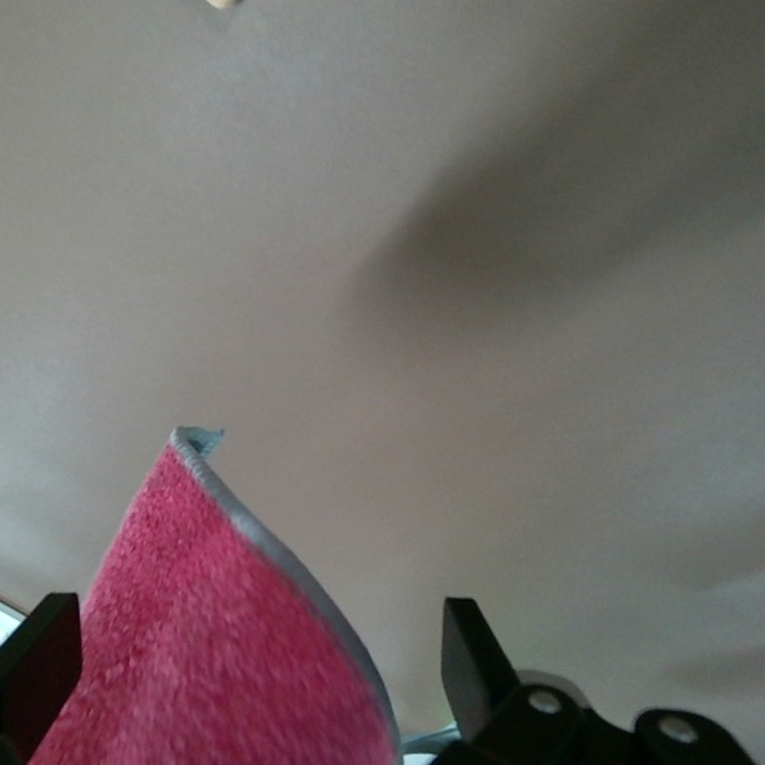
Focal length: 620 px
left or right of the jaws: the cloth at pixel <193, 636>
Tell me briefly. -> In this image, the cloth at pixel <193, 636> sits on the gripper's left.
